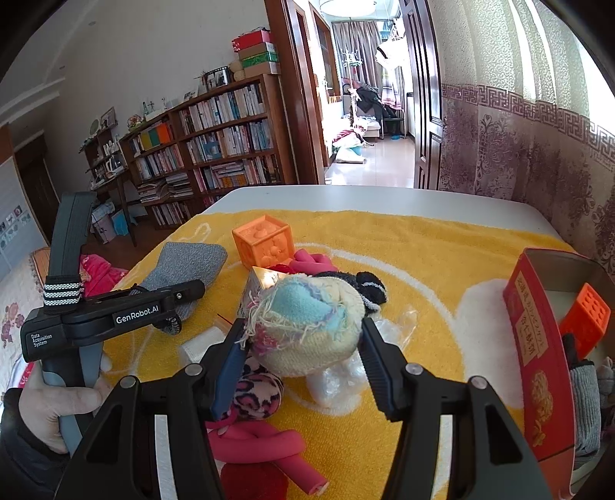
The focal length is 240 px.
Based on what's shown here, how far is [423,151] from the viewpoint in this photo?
1147 millimetres

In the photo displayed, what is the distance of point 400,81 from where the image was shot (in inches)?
113.88

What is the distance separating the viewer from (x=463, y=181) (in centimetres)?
61.1

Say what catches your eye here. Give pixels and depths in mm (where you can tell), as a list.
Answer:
- leopard-print sock (258, 392): 125 mm
- red box container (534, 346)
- orange block (586, 319)

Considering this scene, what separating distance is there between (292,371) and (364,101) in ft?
15.26

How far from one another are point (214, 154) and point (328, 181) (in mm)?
1324

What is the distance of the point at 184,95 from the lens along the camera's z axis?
1.33 metres

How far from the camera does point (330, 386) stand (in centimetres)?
13.7

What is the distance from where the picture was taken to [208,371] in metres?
0.07

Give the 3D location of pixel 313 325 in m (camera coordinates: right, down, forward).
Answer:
(0.004, 0.027, 0.098)

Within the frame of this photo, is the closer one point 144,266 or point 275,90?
point 144,266

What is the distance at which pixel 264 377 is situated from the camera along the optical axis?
136mm

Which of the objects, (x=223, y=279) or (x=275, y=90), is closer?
(x=223, y=279)

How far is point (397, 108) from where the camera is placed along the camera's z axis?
10.659ft

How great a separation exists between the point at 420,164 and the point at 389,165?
1583mm

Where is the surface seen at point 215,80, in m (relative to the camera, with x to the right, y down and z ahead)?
(-0.606, -1.264, 1.184)

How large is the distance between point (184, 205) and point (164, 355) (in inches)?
80.00
